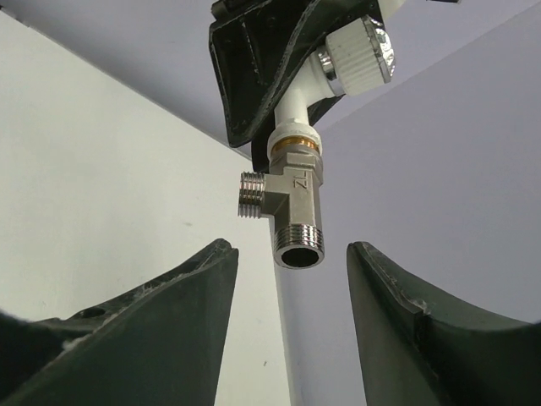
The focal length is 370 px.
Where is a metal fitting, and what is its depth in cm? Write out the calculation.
Location: (278, 194)
Edge pixels: (238, 202), (318, 201)
Size in the image = √((318 - 238)² + (202 - 201)²) = 80 px
Real size ≈ 3.6 cm
Distance = focal length · real size / size in the image = 370 · 3.6 / 80 = 16.6 cm
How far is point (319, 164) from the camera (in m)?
0.18
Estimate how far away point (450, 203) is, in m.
0.73
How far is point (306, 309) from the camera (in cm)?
86.3
